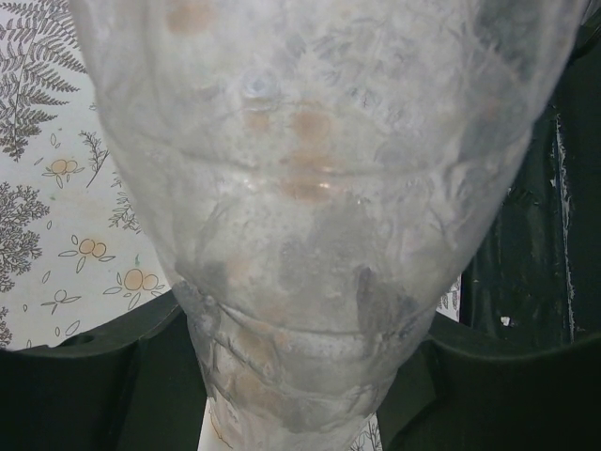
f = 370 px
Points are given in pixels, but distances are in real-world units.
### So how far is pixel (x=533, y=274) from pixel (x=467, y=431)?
Approximately 219 millimetres.

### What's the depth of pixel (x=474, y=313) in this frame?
The camera is 229 millimetres from pixel (x=474, y=313).

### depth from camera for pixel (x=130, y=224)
Roughly 229 millimetres from the viewpoint.

